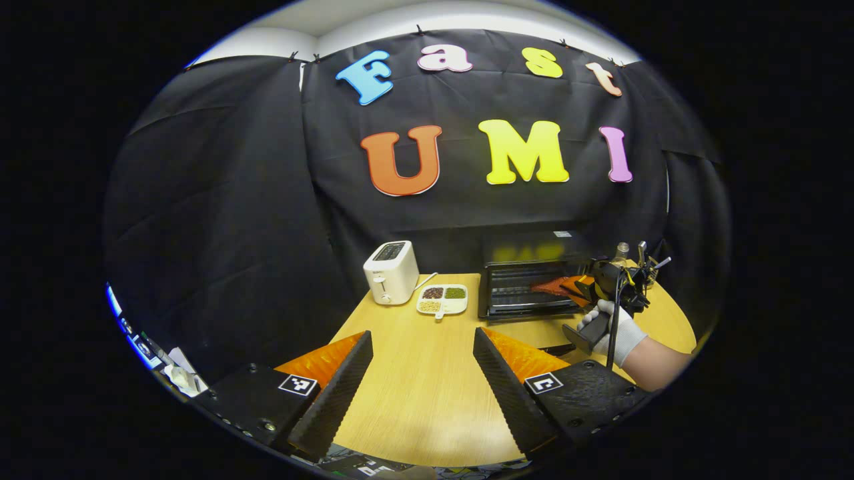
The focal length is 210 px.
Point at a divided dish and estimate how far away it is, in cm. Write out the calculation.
Location: (442, 299)
Endpoints: (416, 303), (467, 301)
Span in the image = √((467 − 416)² + (303 − 301)²) = 51 px
Actual span ≈ 15.0 cm
Distance from the camera = focal length × actual span ÷ span in the image = 210 × 15.0 ÷ 51 = 61.8 cm
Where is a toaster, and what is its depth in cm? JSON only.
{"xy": [390, 271], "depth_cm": 58.2}
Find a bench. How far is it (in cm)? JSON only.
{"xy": [413, 373], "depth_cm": 38.3}
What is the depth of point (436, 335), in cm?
49.6
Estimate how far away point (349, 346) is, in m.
0.12
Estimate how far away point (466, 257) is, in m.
0.82
